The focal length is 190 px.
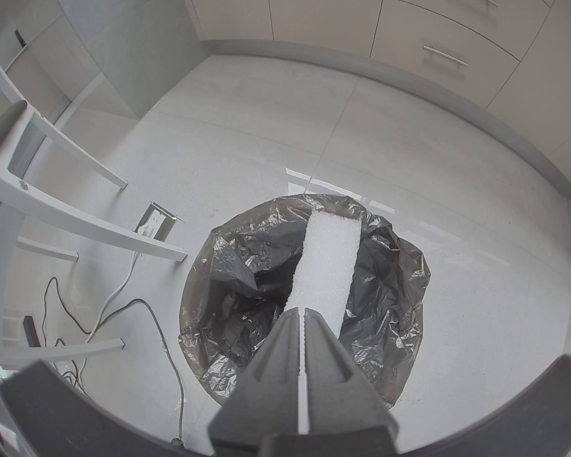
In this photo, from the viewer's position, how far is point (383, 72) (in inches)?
20.47

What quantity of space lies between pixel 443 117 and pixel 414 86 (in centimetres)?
16.1

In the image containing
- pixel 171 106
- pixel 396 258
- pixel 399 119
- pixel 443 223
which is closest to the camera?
pixel 396 258

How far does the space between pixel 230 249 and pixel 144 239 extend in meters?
0.248

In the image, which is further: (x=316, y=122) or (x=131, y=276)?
(x=316, y=122)

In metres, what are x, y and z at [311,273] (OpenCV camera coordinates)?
(0.015, 0.026, 0.109)

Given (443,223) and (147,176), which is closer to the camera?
(443,223)

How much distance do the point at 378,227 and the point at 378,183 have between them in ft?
1.160

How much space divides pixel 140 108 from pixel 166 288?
731 mm

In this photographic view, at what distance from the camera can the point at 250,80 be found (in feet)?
2.035

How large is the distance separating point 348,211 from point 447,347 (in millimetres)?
475

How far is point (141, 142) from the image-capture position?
1.913ft

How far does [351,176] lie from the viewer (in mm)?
463

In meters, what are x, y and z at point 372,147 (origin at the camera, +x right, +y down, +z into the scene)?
(0.250, -0.232, 0.483)

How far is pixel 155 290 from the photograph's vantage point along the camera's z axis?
422mm

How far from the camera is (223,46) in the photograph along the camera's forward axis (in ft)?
2.161

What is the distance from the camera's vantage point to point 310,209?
0.572ft

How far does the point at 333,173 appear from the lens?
469 mm

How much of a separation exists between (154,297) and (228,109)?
62.0 centimetres

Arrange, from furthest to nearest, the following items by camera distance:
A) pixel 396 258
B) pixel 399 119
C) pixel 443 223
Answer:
pixel 399 119
pixel 443 223
pixel 396 258

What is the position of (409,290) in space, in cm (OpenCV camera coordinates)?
(11.0, 5.8, 14.7)

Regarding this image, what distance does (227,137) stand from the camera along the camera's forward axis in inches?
21.20
